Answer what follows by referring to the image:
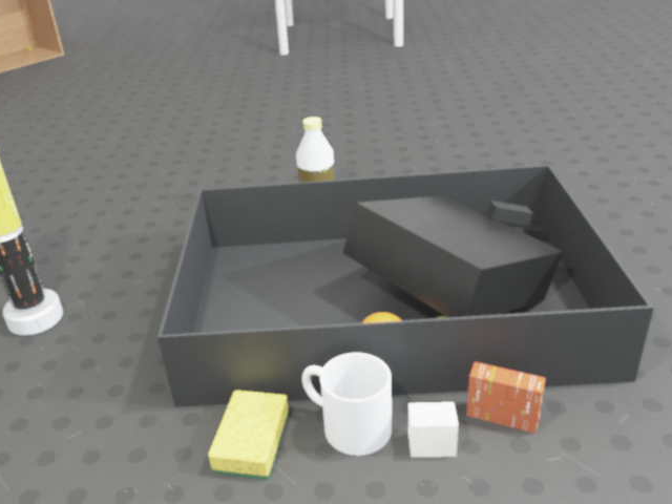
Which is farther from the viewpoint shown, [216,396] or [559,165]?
[559,165]

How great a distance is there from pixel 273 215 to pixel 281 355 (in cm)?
39.7

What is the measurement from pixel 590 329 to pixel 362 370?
282 mm

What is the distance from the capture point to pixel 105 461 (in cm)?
81.2

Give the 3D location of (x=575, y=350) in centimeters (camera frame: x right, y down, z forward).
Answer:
(29.8, 12.2, 85.7)

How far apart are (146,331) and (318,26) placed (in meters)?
1.790

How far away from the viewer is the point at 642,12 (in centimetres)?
239.0

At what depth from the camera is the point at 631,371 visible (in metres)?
0.879

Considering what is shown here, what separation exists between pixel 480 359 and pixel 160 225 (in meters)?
0.714

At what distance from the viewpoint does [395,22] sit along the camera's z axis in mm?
2196

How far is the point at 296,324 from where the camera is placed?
1.016 metres

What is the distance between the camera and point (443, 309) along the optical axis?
35.49 inches

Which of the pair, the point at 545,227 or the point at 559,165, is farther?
the point at 559,165

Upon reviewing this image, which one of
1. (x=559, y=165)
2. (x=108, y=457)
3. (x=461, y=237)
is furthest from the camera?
(x=559, y=165)

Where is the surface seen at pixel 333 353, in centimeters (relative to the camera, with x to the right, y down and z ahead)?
(-0.4, 12.7, 84.5)

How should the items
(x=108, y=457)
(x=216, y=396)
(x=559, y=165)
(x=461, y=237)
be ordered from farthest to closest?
(x=559, y=165) → (x=461, y=237) → (x=216, y=396) → (x=108, y=457)

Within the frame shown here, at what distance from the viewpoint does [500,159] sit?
4.820ft

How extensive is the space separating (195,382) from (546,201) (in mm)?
679

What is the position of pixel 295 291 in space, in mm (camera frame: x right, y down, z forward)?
(-66, 64, 1090)

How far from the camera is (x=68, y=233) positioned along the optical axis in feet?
4.252

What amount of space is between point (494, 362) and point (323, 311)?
286mm

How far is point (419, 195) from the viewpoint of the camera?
3.868ft

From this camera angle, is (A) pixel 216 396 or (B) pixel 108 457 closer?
(B) pixel 108 457
